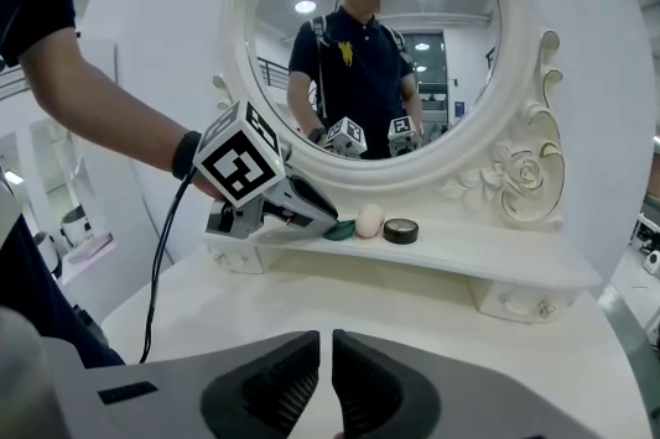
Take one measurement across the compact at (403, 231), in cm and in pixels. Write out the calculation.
Physical span ≈ 4.7 cm
Endpoints: (383, 231), (417, 231)
Apparent span = 417 − 383 = 34 px
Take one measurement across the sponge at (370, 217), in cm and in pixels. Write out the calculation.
Physical span ≈ 5.0 cm
Endpoints: (370, 204), (370, 238)
Apparent span = 238 − 204 = 34 px
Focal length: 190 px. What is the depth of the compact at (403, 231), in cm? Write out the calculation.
Depth = focal length × physical span ÷ apparent span = 190 × 4.7 ÷ 34 = 26.3 cm
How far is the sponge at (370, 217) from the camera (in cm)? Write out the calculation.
Depth = focal length × physical span ÷ apparent span = 190 × 5.0 ÷ 34 = 27.9 cm
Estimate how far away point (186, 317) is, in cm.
27.8
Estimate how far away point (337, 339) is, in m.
0.098
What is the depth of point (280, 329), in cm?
25.1
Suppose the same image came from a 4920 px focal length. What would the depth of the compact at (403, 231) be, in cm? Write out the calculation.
Depth = focal length × physical span ÷ apparent span = 4920 × 4.7 ÷ 34 = 680.1 cm
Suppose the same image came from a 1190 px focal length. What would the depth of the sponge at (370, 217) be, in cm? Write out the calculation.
Depth = focal length × physical span ÷ apparent span = 1190 × 5.0 ÷ 34 = 175.0 cm
